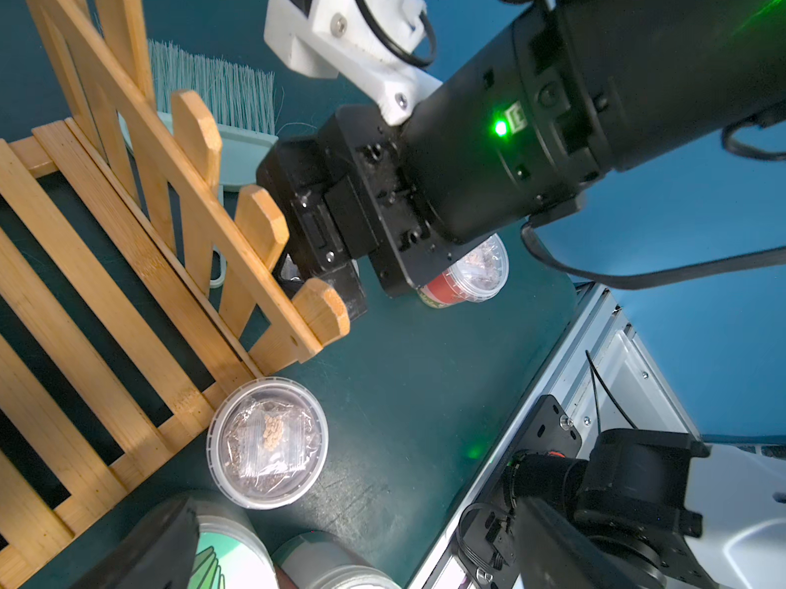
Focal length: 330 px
Operator: In the direction the gripper is pointing, how far off is the slatted rack near (78,147)?
Robot: 18.3 centimeters.
Operator: Q: lateral offset of the slatted rack near (78,147) from the end effector's fingertips.
Robot: Left 18.2 centimeters.
